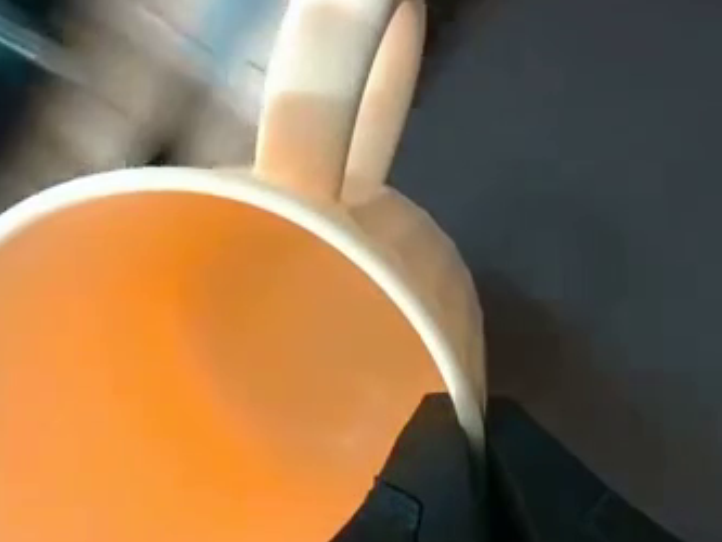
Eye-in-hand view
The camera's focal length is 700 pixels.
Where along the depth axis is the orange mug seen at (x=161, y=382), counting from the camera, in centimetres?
about 13.9 cm
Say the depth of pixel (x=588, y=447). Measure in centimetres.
about 19.1 cm
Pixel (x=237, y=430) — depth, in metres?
about 0.144 m
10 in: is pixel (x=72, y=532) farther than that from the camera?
no
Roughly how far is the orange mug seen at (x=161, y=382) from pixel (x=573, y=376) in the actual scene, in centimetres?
about 11.5 cm
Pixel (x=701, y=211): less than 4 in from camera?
no
